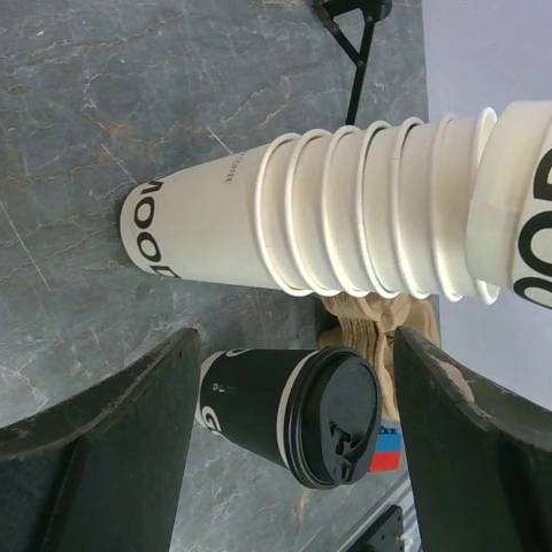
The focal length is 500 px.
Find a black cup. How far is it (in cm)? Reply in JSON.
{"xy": [288, 401], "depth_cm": 29.0}
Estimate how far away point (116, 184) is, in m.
0.312
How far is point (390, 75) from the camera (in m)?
0.588
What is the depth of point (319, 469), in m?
0.290
